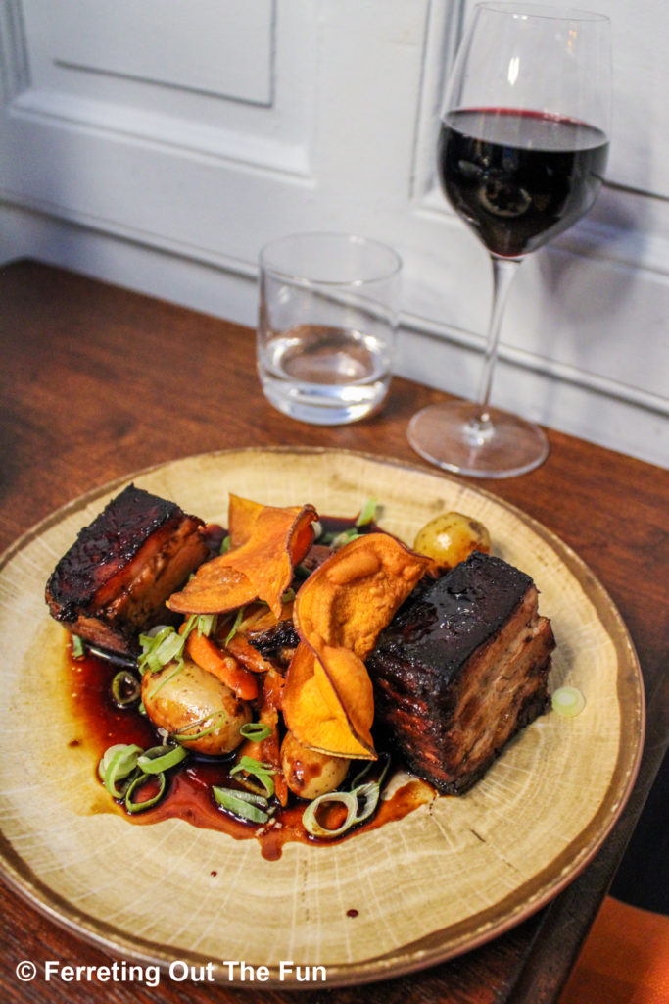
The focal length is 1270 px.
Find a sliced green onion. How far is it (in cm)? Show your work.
Position in the image: (350, 801)
Edge pixels: (307, 830), (389, 766)
Span in pixels = √((389 - 307)² + (830 - 766)²) = 104 px
Physical span ≈ 4.2 cm
Depth = focal length × physical span / span in pixels = 1270 × 4.2 / 104 = 51.3 cm
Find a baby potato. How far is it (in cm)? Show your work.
Position in the image: (195, 707)
Edge pixels: (143, 675), (242, 737)
Span in pixels = √((242 - 143)² + (737 - 675)²) = 117 px
Physical span ≈ 4.9 cm
Depth = focal length × physical span / span in pixels = 1270 × 4.9 / 117 = 53.2 cm
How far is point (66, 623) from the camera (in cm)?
55.4
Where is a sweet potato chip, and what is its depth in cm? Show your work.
Position in the image: (344, 641)
Edge pixels: (314, 748), (376, 533)
Span in pixels = √((376 - 314)² + (748 - 533)²) = 224 px
Physical span ≈ 9.1 cm
Depth = focal length × physical span / span in pixels = 1270 × 9.1 / 224 = 51.6 cm
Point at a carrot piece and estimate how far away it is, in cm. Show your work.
Position in the image: (221, 666)
Edge pixels: (187, 636), (257, 696)
Span in pixels = √((257 - 187)² + (696 - 636)²) = 92 px
Physical span ≈ 3.9 cm
Depth = focal length × physical span / span in pixels = 1270 × 3.9 / 92 = 53.8 cm
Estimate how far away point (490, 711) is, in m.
0.517
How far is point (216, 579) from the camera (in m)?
0.557
